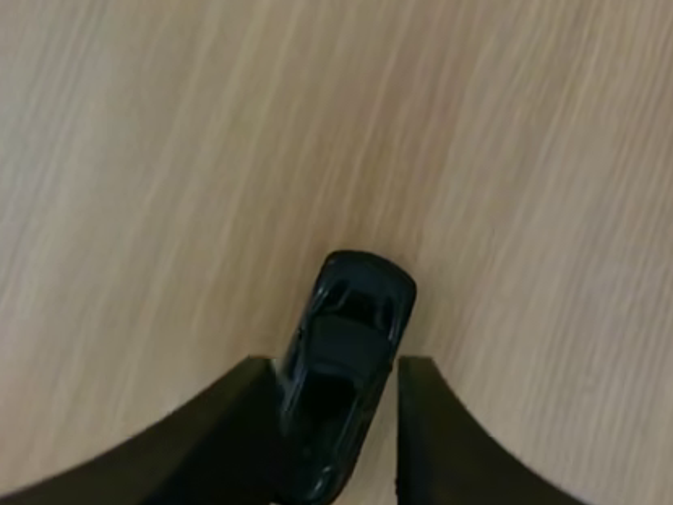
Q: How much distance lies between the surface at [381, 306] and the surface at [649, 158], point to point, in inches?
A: 3.7 inches
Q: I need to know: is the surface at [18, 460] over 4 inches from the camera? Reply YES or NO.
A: YES
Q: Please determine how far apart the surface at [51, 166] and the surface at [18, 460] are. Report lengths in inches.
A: 3.2 inches
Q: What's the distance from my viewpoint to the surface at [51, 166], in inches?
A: 7.3 inches
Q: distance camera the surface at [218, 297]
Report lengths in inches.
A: 7.3 inches
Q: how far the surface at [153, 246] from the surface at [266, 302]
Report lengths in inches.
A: 1.4 inches
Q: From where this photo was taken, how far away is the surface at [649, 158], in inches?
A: 7.1 inches
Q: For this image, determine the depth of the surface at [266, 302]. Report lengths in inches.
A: 7.3 inches
